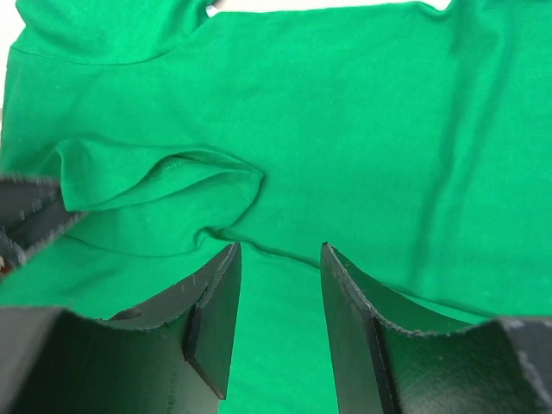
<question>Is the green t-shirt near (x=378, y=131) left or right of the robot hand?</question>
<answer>That's right.</answer>
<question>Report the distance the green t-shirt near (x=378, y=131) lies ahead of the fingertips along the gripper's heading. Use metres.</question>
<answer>Approx. 0.103 m.</answer>
